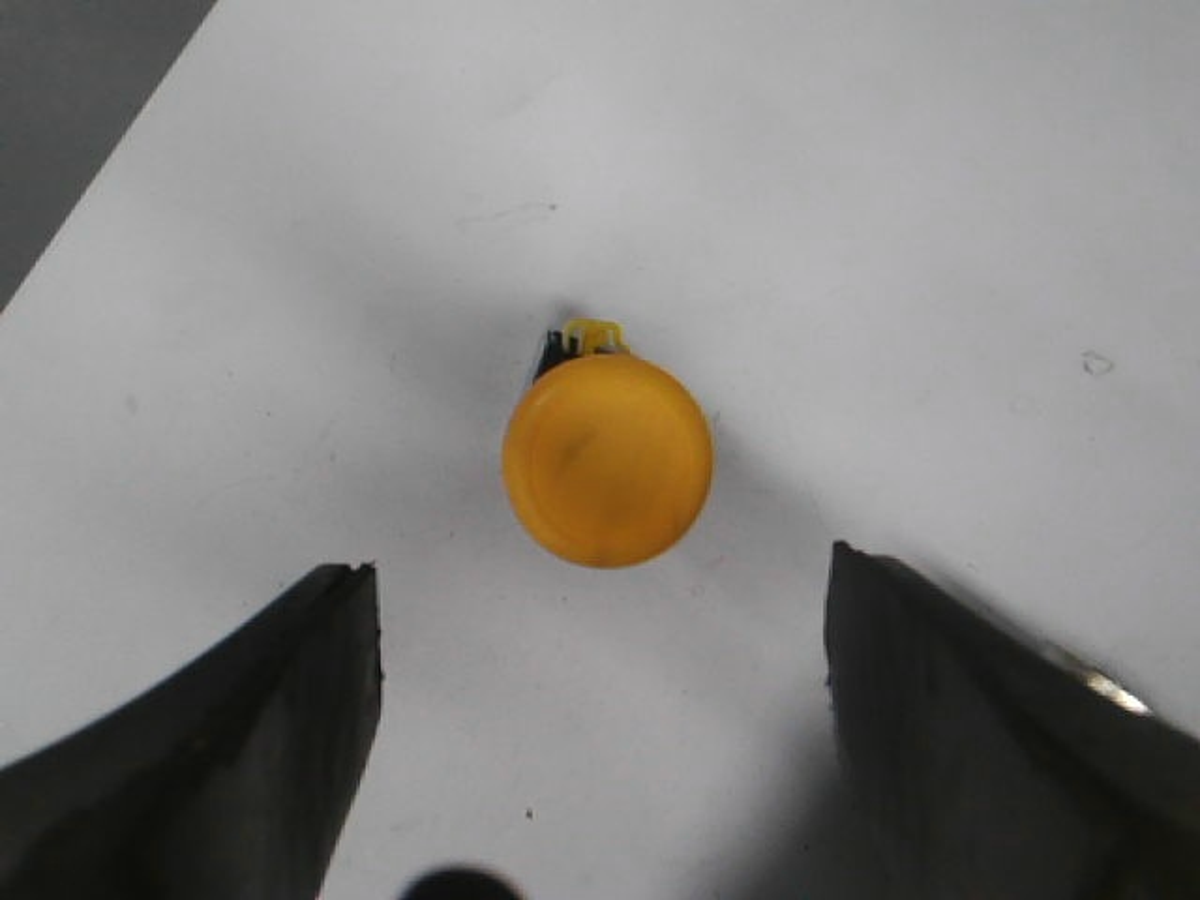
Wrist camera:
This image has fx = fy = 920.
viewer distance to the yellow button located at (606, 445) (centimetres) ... 16.4
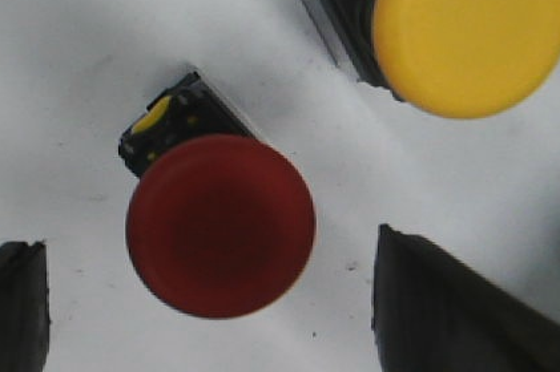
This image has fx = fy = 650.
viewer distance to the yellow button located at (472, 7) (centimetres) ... 12.4
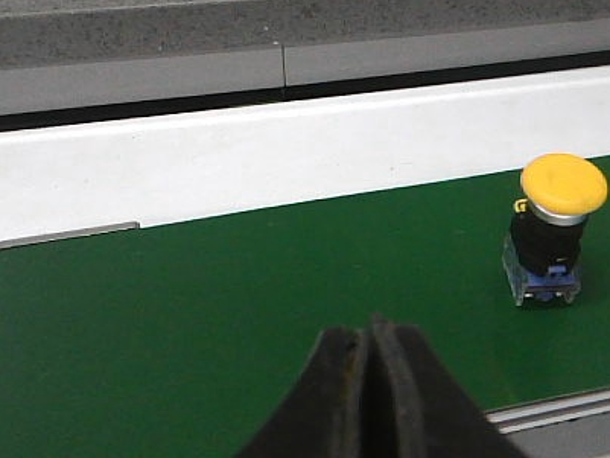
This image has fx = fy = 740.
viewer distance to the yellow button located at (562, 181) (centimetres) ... 32.4
